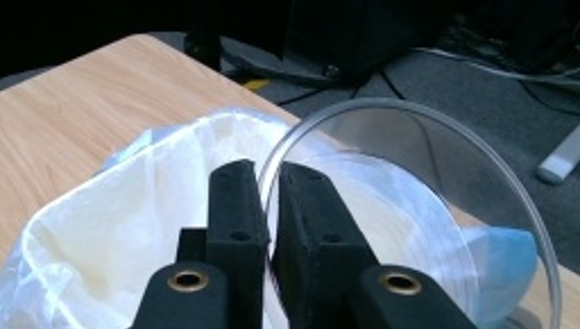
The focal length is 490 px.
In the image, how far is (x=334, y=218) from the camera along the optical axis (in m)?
0.087

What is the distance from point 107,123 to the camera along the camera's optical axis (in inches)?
20.07

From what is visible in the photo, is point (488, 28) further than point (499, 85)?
Yes

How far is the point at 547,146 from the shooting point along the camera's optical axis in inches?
64.19

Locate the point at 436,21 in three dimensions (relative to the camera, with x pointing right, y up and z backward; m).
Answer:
(0.539, 0.536, -1.944)

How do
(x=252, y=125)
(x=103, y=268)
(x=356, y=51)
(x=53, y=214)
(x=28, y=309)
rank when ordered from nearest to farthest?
(x=28, y=309), (x=53, y=214), (x=103, y=268), (x=252, y=125), (x=356, y=51)

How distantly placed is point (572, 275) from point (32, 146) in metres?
0.499

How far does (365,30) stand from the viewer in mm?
1602

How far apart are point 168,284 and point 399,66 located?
1923mm

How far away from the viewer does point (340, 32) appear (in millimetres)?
1614

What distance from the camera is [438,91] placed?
1.808m

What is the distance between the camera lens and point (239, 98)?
567 mm

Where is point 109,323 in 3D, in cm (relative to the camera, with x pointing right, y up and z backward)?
(-8.4, -7.4, -21.9)

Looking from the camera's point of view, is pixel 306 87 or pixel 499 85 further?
pixel 499 85

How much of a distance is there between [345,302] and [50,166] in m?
0.446

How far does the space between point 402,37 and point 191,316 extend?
1.861 metres

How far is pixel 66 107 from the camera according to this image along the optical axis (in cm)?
52.3

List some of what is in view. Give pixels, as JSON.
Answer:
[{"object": "clear round dish", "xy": [470, 239]}]
